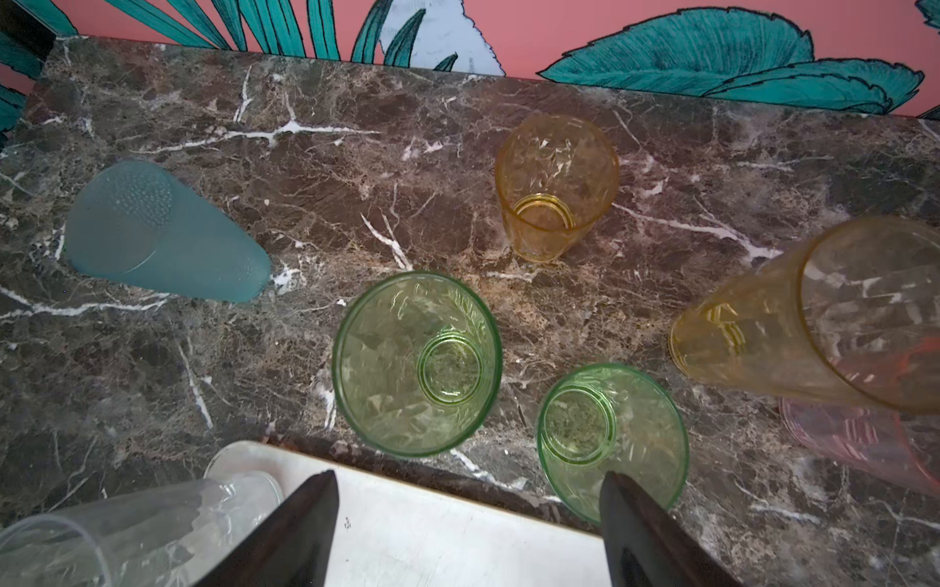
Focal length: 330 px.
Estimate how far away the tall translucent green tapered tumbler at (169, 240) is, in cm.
22.7
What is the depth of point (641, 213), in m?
0.31
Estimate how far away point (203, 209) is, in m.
0.25
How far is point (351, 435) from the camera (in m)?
0.29
